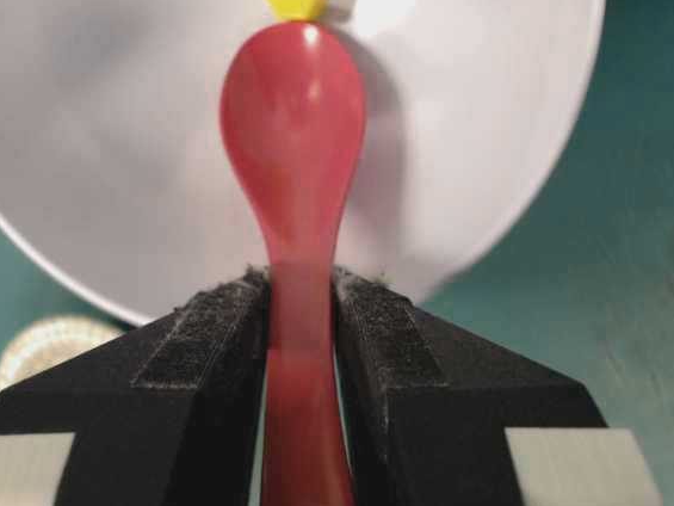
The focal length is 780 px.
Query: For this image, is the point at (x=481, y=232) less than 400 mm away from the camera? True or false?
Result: true
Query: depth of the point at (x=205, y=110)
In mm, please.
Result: 225 mm
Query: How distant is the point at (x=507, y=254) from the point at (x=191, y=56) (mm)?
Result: 110 mm
